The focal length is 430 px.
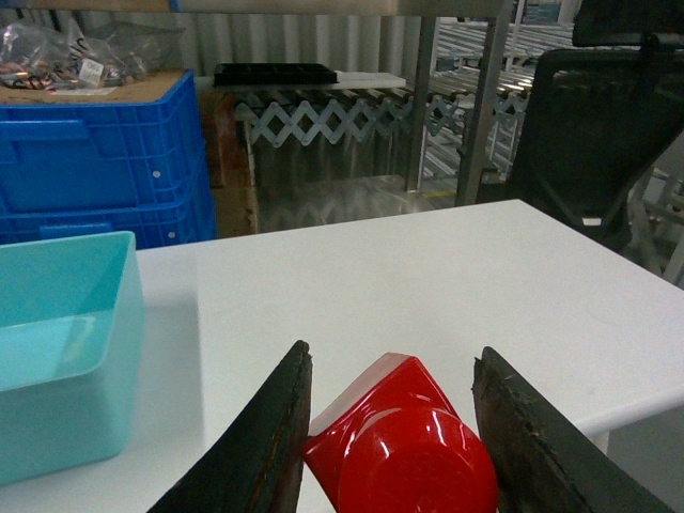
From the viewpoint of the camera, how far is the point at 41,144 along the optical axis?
61.1cm

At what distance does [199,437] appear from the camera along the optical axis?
382 millimetres

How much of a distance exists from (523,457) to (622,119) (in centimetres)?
126.8

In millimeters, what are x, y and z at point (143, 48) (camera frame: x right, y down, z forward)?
(-414, -442, 867)

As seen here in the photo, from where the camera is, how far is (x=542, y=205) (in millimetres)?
1196

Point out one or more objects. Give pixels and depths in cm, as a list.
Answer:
- red block (400, 449): 7.2 cm

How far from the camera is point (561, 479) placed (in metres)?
0.065

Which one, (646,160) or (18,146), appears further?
(646,160)

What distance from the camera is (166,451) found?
1.211 feet

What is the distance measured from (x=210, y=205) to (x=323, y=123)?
764 millimetres

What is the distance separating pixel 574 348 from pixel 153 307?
52.2cm

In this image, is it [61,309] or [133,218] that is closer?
[61,309]

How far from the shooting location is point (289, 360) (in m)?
0.087

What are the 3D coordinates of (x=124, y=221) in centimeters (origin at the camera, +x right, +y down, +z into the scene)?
(-35.7, -7.1, 68.5)

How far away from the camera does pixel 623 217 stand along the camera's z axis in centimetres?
125.6

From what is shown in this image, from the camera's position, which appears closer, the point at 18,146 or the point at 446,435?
the point at 446,435

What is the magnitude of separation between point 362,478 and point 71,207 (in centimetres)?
74.6

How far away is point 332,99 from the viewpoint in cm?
160.1
